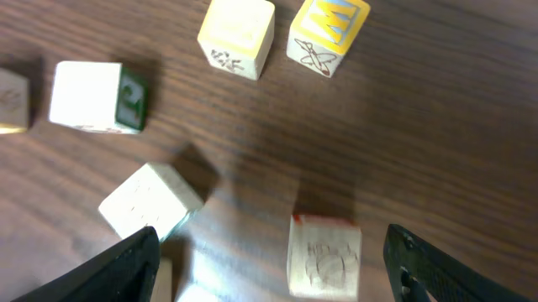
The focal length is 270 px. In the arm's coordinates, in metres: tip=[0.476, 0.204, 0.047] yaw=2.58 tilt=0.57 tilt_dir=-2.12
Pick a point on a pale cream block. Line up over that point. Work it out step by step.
Pale cream block: at (325, 238)
Where the gripper would land: (267, 227)
Offset right in the picture ≈ 0.025 m
Offset up in the picture ≈ -0.001 m
Picture right, in the arm's axes = (cos(yaw), sin(yaw)) = (cos(2.58), sin(2.58)) = (-0.846, 0.533)
Picture up, in the arm's axes = (-sin(yaw), cos(yaw)) = (-0.533, -0.846)
Move = offset right * picture right + offset up * picture up = 0.025 * (-0.846, 0.533) + (-0.001) * (-0.533, -0.846) = (-0.021, 0.014) m
Target = tip + move = (0.476, 0.204) + (-0.021, 0.014) = (0.455, 0.218) m
Length of the move = sqrt((-0.021)^2 + 0.014^2) = 0.025 m
Lined up already (within 0.02 m)? 0.025 >= 0.02, so no
